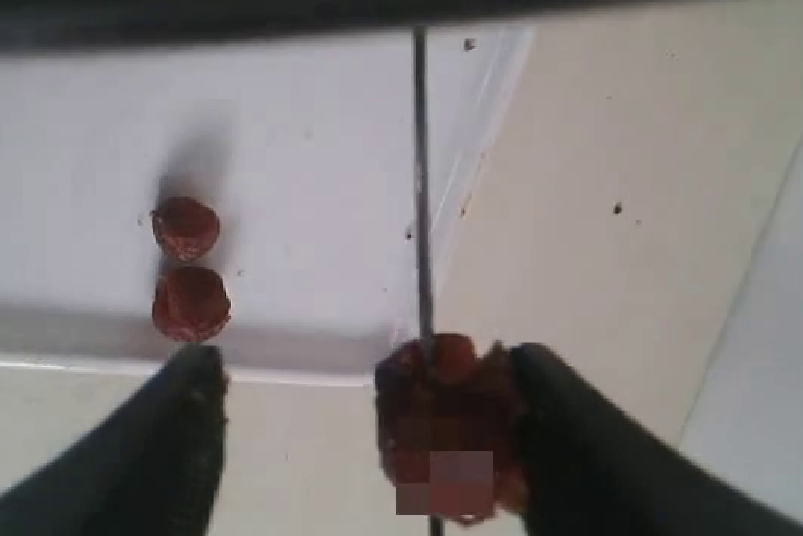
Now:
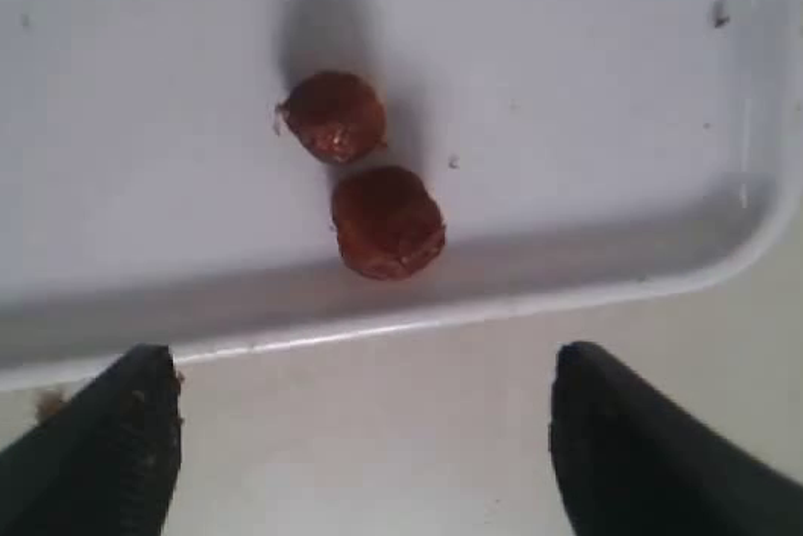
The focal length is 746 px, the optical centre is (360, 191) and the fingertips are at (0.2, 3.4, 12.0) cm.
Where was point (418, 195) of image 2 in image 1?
[219, 291]
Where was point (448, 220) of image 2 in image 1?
[231, 312]
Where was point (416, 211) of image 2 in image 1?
[215, 303]
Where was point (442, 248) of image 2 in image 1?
[221, 329]
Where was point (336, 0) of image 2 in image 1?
[205, 156]
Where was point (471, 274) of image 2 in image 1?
[235, 349]
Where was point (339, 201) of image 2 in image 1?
[168, 283]
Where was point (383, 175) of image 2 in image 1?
[203, 273]
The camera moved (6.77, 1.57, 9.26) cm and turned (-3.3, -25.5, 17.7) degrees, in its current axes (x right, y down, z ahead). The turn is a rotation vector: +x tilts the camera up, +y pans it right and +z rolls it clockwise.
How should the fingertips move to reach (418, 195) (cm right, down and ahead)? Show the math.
Same point in image 1: (219, 291)
Lens distortion: small
Without the rotation = (219, 291) rotated by (3.3, 25.5, -17.7) degrees = (583, 236)
Parallax in x = 583 - 418 = 165 px
Pixels from centre = 583 - 360 = 223 px
Depth = (focal length × move right - pixels from centre × move ahead) / parallax = (746 × 6.77 - 223 × 9.26) / 165 = (5050.42 - 2064.98) / 165 = 2985.44 / 165 = 18.1 cm
Right of the camera = (x - centre x) × depth / focal length = (418 - 360) × 18.1 / 746 = 1.4 cm
Down from the camera = (y - centre y) × depth / focal length = (195 - 191) × 18.1 / 746 = 0.1 cm
From the fingertips = (right, down, depth) - fingertips = (1.4, 0.1, 18.1) - (0.2, 3.4, 12.0) = (1.2, -3.3, 6.1) cm
If I closed now, would that point be between the fingertips? no
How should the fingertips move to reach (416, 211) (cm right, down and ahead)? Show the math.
Same point in image 1: (215, 303)
Lens distortion: small
Without the rotation = (215, 303) rotated by (3.3, 25.5, -17.7) degrees = (583, 248)
Parallax in x = 583 - 416 = 167 px
Pixels from centre = 583 - 360 = 223 px
Depth = (focal length × move right - pixels from centre × move ahead) / parallax = (746 × 6.77 - 223 × 9.26) / 167 = (5050.42 - 2064.98) / 167 = 2985.44 / 167 = 17.9 cm
Right of the camera = (x - centre x) × depth / focal length = (416 - 360) × 17.9 / 746 = 1.3 cm
Down from the camera = (y - centre y) × depth / focal length = (211 - 191) × 17.9 / 746 = 0.5 cm
From the fingertips = (right, down, depth) - fingertips = (1.3, 0.5, 17.9) - (0.2, 3.4, 12.0) = (1.1, -2.9, 5.9) cm
If I closed now, would that point be between the fingertips? no
